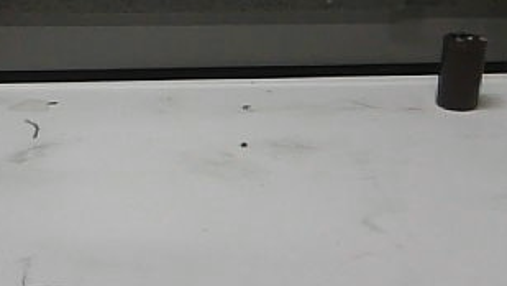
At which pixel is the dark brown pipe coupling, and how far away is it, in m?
(463, 55), 0.574 m
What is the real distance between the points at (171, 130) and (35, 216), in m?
0.144
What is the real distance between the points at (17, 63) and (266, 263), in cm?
32.7
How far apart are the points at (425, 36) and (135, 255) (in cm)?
34.7
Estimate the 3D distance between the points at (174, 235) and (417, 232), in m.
0.134
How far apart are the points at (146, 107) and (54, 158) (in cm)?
10.6
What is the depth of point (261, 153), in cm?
53.9
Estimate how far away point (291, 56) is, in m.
0.661
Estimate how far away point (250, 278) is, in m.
0.408
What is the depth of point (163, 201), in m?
0.482
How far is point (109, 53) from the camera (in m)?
0.660
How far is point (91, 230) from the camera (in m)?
0.453
